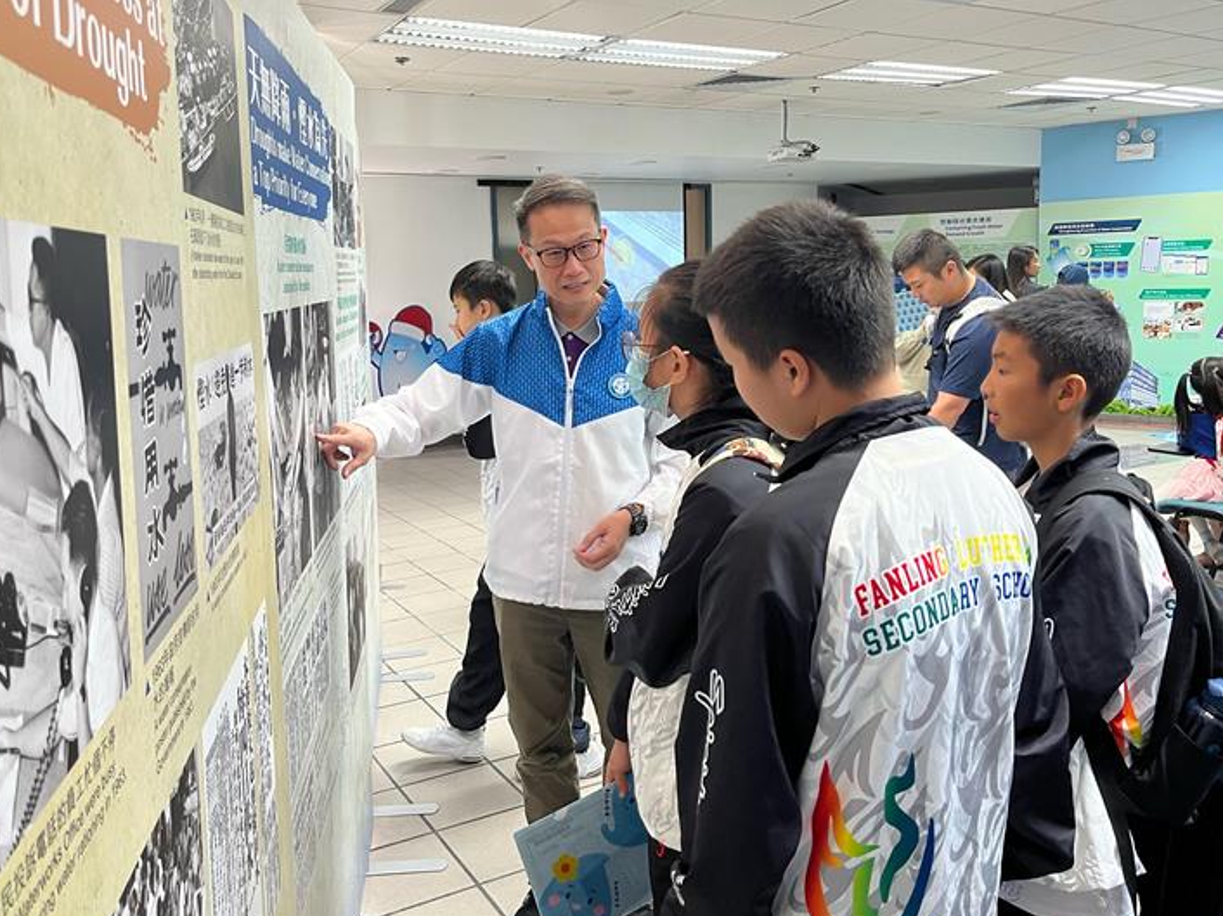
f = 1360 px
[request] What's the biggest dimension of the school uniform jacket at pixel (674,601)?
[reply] 0.73 m.
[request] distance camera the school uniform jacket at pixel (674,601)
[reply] 2.22 m.
